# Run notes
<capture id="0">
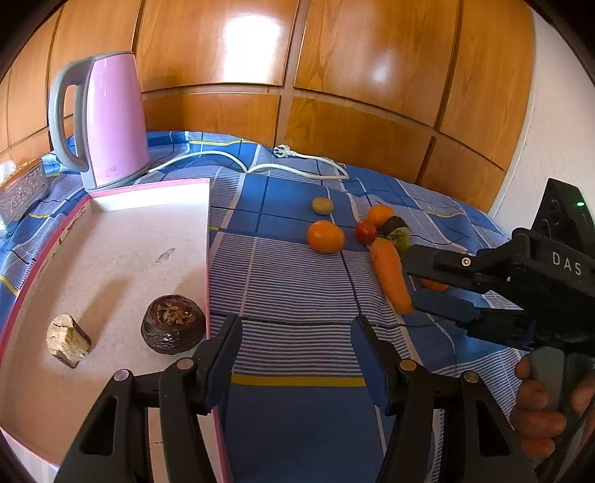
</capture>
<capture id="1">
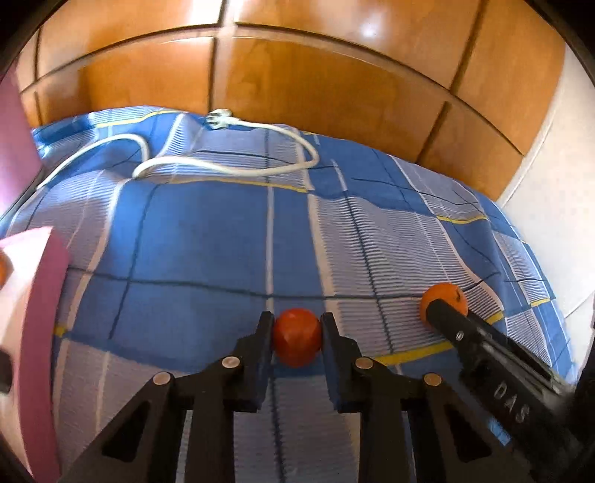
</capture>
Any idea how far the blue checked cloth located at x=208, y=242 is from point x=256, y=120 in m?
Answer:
about 0.249 meters
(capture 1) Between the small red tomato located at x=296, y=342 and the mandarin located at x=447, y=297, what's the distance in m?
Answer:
about 0.110 meters
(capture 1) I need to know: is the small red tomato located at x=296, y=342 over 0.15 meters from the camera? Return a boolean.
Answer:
false
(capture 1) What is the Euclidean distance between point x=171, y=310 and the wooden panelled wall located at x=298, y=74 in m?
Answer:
about 0.330 meters
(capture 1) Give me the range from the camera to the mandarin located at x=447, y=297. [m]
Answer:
about 0.133 meters
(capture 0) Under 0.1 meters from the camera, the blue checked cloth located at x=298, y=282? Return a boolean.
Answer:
false
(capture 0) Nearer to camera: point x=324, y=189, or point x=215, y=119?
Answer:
point x=324, y=189
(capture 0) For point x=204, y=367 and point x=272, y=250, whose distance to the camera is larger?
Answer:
point x=272, y=250
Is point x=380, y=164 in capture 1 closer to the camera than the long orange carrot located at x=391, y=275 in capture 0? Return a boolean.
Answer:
false
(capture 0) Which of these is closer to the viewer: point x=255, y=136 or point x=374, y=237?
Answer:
point x=374, y=237
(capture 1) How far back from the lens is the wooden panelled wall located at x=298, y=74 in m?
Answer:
about 0.248 meters
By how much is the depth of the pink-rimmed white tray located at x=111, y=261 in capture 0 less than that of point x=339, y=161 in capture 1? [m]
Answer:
0.093 meters
